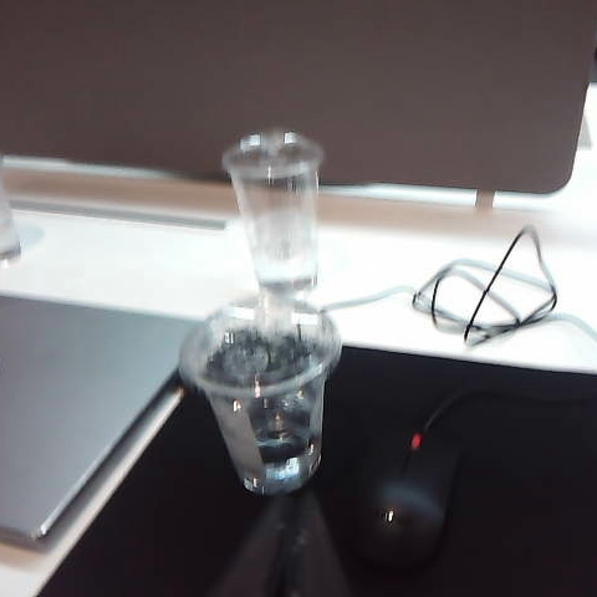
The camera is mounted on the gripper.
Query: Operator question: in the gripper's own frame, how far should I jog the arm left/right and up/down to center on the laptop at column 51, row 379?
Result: 0.235 meters to the left / 0.212 meters down
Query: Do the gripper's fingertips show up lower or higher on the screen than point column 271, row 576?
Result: higher
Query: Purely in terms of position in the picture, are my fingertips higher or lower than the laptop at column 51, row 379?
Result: lower
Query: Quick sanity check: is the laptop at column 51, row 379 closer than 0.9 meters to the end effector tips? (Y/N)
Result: Y
